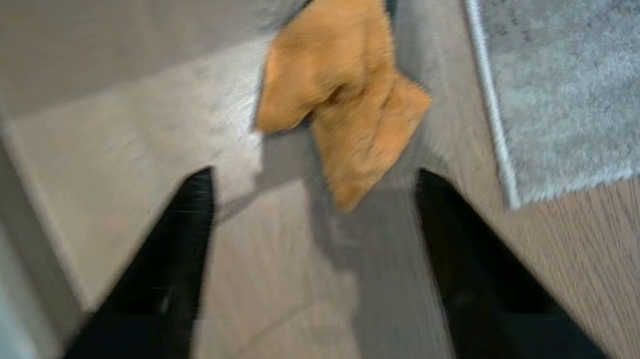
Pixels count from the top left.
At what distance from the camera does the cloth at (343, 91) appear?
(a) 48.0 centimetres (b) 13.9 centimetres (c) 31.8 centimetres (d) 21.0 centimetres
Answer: (c)
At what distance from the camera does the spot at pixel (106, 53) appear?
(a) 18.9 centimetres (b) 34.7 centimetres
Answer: (b)
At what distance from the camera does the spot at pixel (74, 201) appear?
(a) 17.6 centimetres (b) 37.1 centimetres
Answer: (b)
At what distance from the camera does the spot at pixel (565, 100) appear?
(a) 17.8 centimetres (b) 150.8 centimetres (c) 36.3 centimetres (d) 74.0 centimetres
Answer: (c)
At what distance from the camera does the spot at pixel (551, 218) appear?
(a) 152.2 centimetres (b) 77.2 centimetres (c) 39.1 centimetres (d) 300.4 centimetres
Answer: (c)
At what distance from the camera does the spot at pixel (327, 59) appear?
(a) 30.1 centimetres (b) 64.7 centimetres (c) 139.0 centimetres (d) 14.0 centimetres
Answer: (a)
